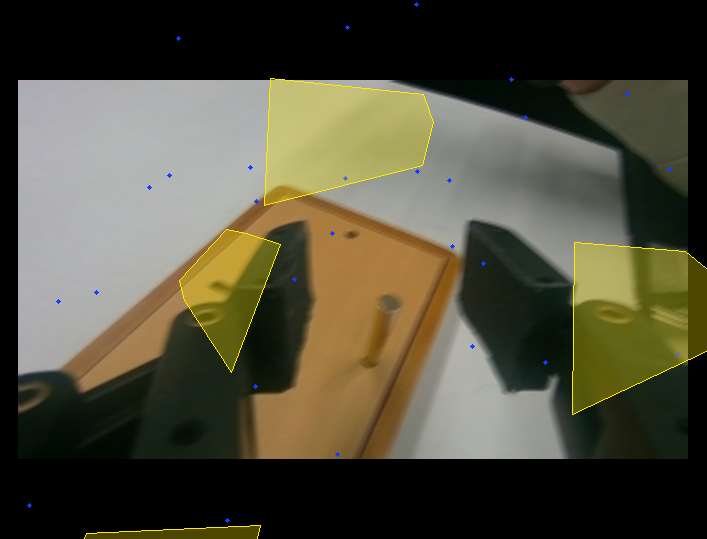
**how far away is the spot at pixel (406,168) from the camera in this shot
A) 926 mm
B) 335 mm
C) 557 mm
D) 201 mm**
B

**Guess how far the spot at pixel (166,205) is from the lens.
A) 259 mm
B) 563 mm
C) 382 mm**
A

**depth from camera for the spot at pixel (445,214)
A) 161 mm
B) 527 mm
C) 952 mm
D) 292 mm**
D

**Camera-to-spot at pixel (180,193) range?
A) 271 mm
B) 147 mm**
A

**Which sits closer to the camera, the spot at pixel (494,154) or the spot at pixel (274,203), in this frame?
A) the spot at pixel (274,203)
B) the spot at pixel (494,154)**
A

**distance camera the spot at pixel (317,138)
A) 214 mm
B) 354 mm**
B

